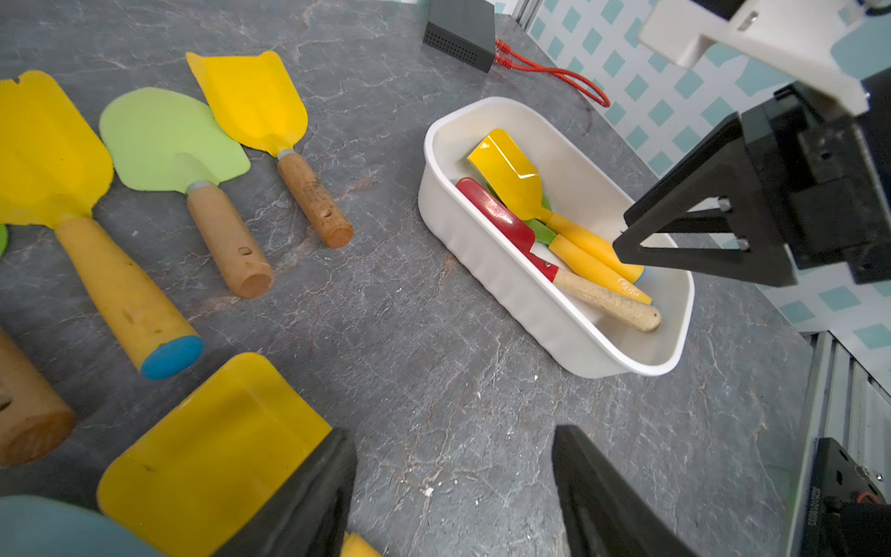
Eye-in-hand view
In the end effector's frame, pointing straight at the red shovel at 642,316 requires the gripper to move down.
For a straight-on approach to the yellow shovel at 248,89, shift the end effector 6.4 in to the left and 3.7 in up.
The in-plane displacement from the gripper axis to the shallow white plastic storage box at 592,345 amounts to 3.9 in to the right and 2.1 in down.
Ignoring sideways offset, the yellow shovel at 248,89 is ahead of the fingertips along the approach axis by 8.8 in.
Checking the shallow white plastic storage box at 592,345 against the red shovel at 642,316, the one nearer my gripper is the shallow white plastic storage box.
